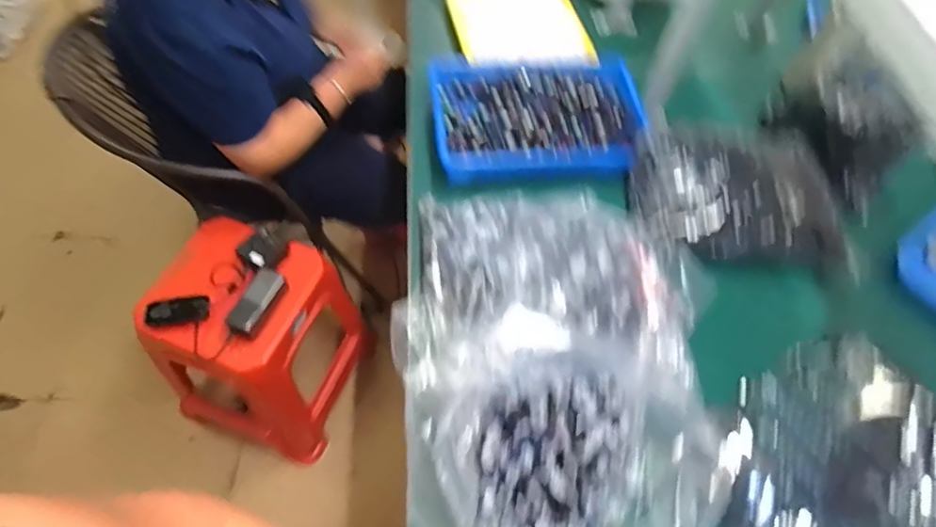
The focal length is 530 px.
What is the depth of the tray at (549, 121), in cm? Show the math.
Opposite edges: (433, 126), (644, 112)
Physical span ≈ 36.6 cm
Apparent span = √((644 − 433)² + (126 − 112)²) = 211 px
Depth = focal length × physical span / apparent span = 530 × 36.6 / 211 = 91.9 cm
